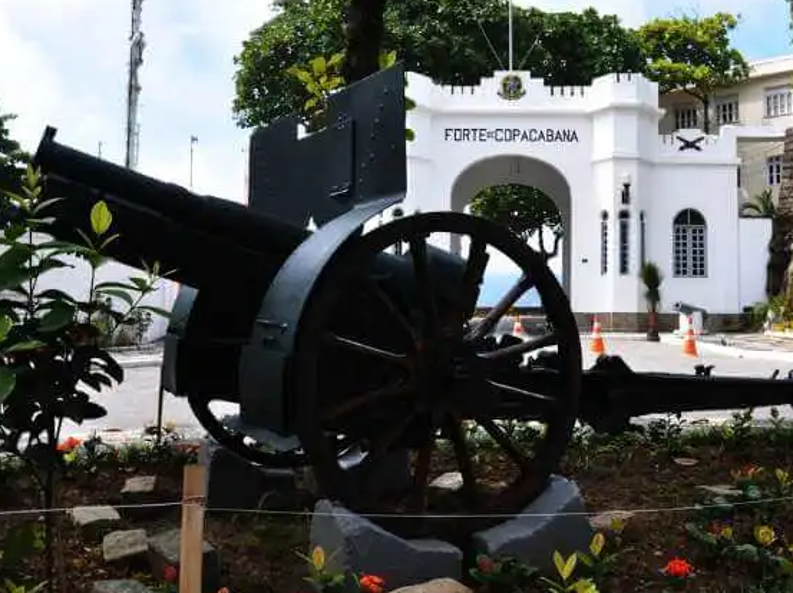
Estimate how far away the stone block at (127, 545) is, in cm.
346.9
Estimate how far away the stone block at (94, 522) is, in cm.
377.9
